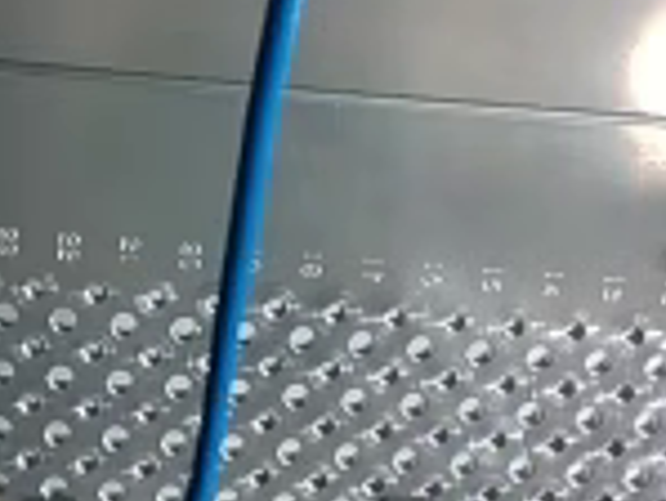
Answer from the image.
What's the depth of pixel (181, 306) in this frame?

~44.2 cm

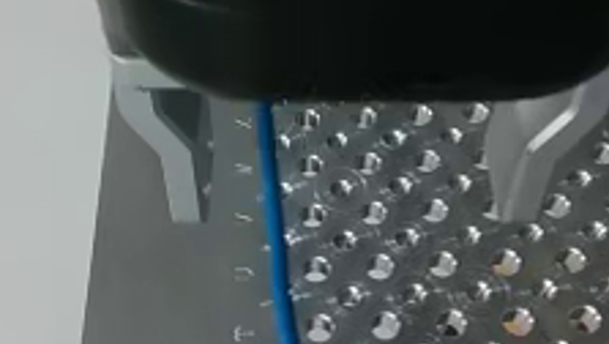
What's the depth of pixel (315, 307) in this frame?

~25.6 cm

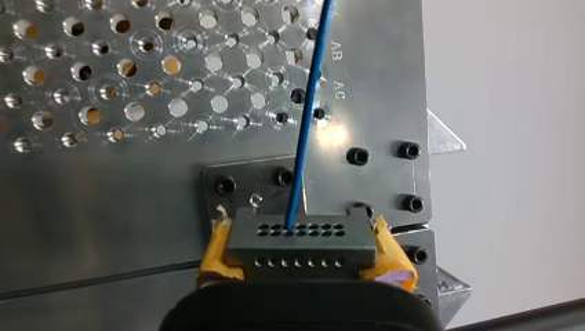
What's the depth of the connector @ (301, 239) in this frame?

~11.6 cm

